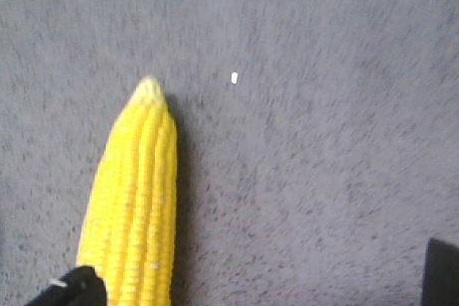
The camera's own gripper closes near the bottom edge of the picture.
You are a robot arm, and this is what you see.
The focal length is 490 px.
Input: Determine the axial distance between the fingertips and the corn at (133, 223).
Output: 5.1 inches ahead.
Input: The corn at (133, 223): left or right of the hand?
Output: Left, that's it.
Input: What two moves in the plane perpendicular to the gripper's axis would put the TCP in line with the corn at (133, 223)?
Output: Move the gripper 2.7 inches to the left and 1.9 inches down.
